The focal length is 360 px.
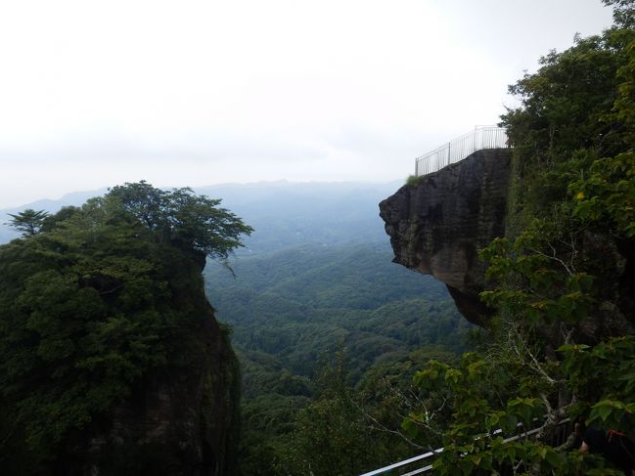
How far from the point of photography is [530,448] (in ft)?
9.79

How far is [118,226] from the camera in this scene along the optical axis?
1807 centimetres

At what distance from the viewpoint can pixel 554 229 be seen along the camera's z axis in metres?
6.95

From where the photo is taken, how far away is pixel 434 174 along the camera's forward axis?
15803 millimetres

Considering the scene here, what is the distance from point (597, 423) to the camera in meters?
3.33

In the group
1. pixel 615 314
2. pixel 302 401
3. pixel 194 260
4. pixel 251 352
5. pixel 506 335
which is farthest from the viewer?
pixel 251 352

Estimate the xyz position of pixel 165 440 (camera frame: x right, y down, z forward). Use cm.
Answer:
(-542, 724, 1305)

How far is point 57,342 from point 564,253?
14.9 m

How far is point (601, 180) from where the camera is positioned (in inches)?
165

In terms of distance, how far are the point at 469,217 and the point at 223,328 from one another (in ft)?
46.5

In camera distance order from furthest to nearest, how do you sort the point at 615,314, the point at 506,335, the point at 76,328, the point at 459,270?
the point at 459,270 → the point at 76,328 → the point at 506,335 → the point at 615,314

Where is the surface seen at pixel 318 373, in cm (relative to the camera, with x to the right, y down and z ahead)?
(3, 429, 1150)

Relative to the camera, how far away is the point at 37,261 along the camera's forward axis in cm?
1430

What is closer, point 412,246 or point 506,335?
point 506,335

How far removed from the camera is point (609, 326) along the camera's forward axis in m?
6.44

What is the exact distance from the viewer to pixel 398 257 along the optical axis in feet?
61.8

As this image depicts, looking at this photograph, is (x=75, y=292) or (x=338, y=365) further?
(x=75, y=292)

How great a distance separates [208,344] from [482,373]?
52.1 feet

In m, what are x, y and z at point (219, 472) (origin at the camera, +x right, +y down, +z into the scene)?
(-4.62, 11.10, 17.25)

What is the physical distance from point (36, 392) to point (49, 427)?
5.42 feet

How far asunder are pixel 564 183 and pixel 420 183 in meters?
8.30

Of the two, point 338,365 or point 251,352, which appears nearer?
point 338,365

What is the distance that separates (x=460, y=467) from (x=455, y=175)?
13488 mm
